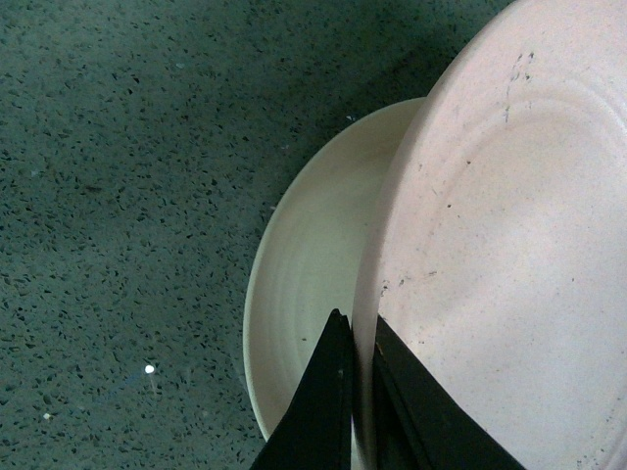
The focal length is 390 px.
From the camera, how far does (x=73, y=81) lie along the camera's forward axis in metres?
0.164

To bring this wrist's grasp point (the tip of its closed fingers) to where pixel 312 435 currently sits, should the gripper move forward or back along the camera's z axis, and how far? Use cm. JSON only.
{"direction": "back", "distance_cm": 4.1}

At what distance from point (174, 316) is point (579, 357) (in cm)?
16.9

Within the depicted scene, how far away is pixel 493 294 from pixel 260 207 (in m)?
0.108

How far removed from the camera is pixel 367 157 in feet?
0.591

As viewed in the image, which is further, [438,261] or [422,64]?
[422,64]

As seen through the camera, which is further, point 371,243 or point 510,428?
point 510,428

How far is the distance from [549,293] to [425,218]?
0.214ft

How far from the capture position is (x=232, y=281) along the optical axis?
0.182 meters

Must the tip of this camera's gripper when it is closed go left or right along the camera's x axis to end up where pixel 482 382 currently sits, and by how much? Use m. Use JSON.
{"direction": "right", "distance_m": 0.049}

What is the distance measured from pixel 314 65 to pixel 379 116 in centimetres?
4.9

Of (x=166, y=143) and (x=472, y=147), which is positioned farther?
(x=166, y=143)

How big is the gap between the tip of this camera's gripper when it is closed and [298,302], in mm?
82

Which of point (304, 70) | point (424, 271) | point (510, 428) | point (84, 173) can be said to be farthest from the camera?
point (304, 70)

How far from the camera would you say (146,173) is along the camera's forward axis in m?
0.171

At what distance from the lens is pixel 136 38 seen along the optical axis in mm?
172

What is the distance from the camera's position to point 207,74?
0.592 feet

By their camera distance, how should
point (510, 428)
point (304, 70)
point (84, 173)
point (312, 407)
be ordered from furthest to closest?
1. point (304, 70)
2. point (84, 173)
3. point (510, 428)
4. point (312, 407)

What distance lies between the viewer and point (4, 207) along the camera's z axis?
0.154m

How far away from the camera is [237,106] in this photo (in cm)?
18.4

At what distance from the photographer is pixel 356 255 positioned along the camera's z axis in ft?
0.639

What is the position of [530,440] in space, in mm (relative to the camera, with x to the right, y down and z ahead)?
(82, 75, 146)

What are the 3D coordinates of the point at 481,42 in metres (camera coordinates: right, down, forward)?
(0.040, -0.047, 0.092)

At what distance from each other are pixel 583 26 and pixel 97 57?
18.5 centimetres

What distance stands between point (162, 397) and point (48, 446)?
0.046 m

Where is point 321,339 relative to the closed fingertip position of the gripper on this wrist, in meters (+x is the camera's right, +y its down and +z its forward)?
(-0.007, 0.000, -0.017)

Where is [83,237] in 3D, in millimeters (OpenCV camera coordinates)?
(-96, -1, 162)
